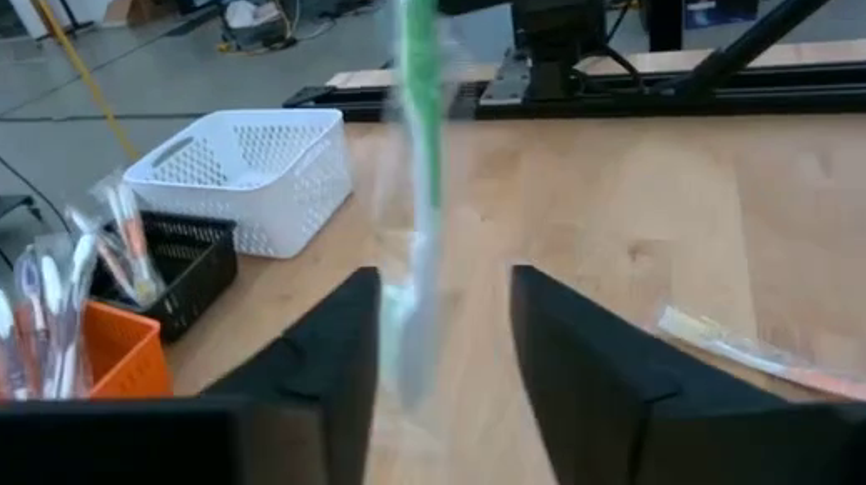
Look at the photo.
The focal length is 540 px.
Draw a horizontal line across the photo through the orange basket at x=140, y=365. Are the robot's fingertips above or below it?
The robot's fingertips appear above the orange basket at x=140, y=365 in the photo.
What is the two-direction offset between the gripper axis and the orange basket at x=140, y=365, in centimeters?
Move 17.9 cm to the left and 17.8 cm down.
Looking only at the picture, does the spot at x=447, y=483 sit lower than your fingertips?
Yes.
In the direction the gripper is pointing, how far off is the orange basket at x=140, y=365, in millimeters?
Looks like 201 mm.
